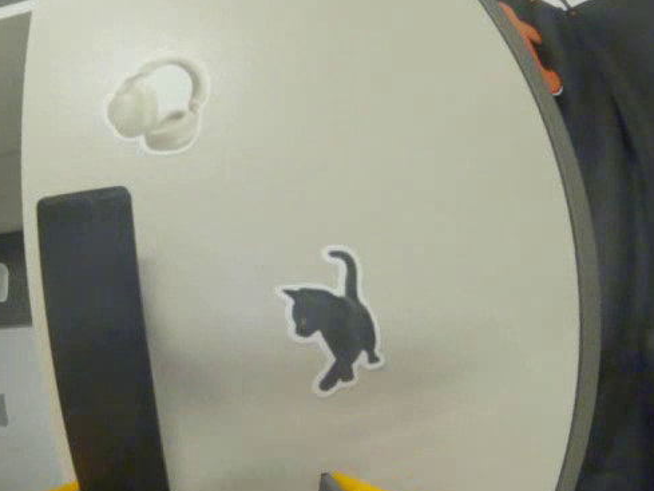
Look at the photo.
Input: Guess how far the spot at pixel (340, 311) is from the lens. In centimeters, please. Round it. Don't use digits.
Output: sixteen centimetres
Input: Estimate the camera's range to the cat sticker at pixel (335, 324). In centimeters, please. Round it. Don't use digits.
Output: sixteen centimetres
Input: I need the actual distance from the cat sticker at pixel (335, 324) to the spot at pixel (447, 402), not the on-screen one. In centimeters, please. Round it. Don't use digits.
Output: seven centimetres
